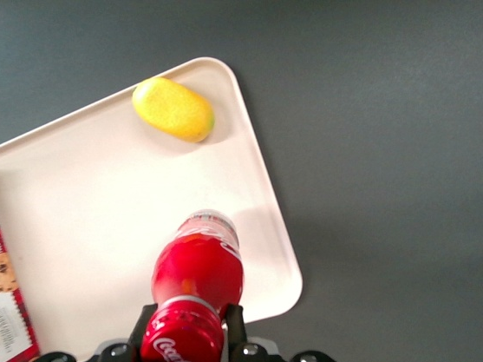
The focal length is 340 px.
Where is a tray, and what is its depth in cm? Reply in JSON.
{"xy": [94, 188], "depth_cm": 36.9}
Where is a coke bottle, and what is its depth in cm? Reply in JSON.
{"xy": [199, 275], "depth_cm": 13.8}
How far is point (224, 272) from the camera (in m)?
0.147
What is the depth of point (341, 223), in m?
0.326
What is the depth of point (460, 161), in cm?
30.3
